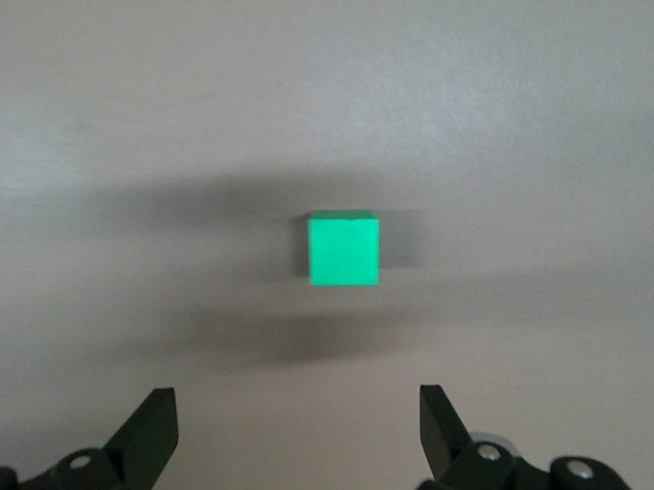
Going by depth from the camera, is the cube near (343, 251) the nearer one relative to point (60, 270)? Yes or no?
Yes
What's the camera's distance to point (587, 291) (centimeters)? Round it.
It's about 25 centimeters away.
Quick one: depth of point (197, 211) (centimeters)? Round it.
Maybe 24 centimeters.
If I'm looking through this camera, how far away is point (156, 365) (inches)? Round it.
Somewhere near 10 inches.
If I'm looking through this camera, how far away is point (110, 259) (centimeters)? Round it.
Estimated at 25 centimeters.
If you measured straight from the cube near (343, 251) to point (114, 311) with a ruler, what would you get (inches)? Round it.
I'd say 6 inches.
